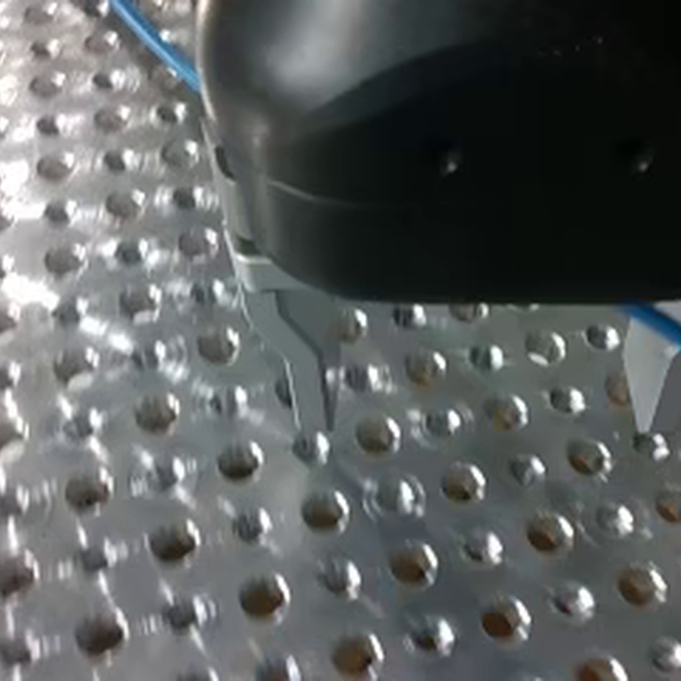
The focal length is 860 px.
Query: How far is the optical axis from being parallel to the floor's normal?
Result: around 32 degrees
